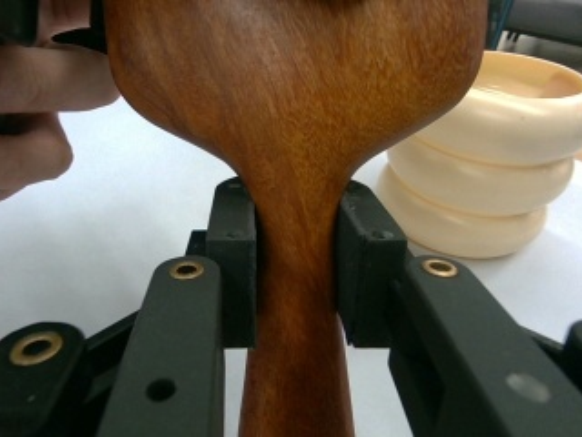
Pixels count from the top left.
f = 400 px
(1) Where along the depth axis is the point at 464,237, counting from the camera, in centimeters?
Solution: 23.4 cm
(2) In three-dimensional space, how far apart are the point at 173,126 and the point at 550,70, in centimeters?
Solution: 23.8 cm
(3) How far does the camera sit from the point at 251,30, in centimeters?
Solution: 8.1 cm
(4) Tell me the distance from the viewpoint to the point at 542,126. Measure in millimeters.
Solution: 192 mm
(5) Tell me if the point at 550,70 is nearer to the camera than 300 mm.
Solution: yes
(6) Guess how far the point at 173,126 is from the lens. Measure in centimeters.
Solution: 9.3 cm
